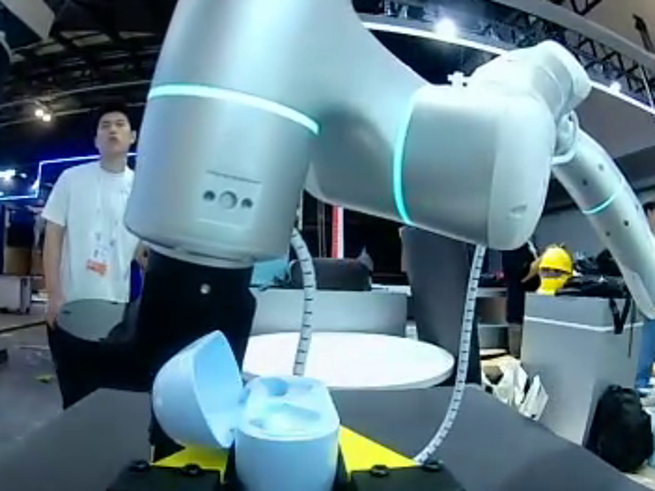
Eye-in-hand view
Between the surface at (372,340) and the surface at (540,357), the more distant from the lens is the surface at (540,357).
The distance from the camera to the surface at (55,75) is 15.5 ft.
Out of the surface at (178,282) and the surface at (538,462), the one further from the camera is the surface at (538,462).
The distance from the camera to the surface at (601,387) is 5.0 ft.
